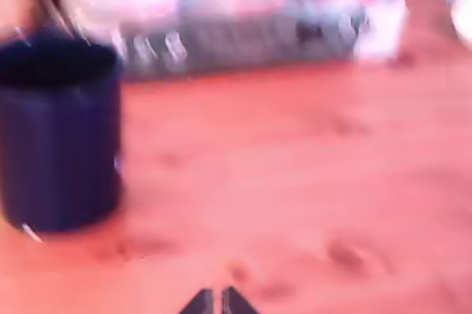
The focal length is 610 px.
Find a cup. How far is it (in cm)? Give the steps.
Location: (50, 193)
Edges: (49, 30), (49, 232)
Size in pixels = 232 − 30 = 202 px
True size ≈ 12.1 cm
Distance from the camera = focal length × true size ÷ size in pixels = 610 × 12.1 ÷ 202 = 36.5 cm
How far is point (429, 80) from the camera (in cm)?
54.9
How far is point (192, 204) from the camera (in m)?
0.396
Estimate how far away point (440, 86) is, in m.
0.539
